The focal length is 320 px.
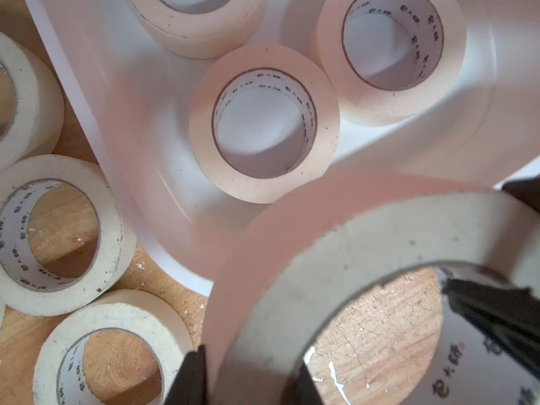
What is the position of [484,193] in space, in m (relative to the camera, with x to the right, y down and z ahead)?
(0.047, -0.002, 0.074)

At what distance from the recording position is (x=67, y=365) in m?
0.201

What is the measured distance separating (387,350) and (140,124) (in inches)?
10.09

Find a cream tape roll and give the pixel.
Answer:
(394,229)

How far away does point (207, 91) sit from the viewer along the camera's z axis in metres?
0.209

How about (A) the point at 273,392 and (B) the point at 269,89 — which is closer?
(A) the point at 273,392

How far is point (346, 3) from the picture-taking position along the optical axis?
213 millimetres

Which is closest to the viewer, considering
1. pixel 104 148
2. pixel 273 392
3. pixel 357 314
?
pixel 273 392

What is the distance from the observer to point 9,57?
0.614 feet

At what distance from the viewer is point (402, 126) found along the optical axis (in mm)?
253

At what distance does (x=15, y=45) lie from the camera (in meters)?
0.188

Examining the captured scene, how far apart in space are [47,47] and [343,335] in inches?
10.71

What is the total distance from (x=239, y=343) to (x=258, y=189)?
0.145 m

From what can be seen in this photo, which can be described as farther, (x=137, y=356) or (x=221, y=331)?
(x=137, y=356)

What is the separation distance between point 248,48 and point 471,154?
0.173 m

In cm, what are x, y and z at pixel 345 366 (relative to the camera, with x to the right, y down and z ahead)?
(5.7, 11.9, 25.8)

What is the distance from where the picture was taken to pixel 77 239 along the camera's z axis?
0.215m

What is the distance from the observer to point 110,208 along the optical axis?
0.197 m
